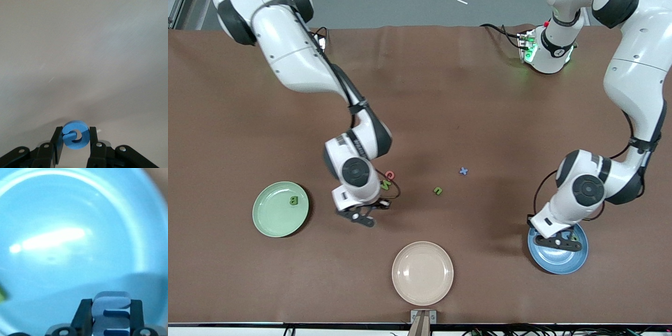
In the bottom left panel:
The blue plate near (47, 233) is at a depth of 21 cm.
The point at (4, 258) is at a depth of 22 cm.
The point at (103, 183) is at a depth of 19 cm.
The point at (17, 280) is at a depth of 22 cm.
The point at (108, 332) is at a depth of 15 cm.
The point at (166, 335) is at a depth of 14 cm.
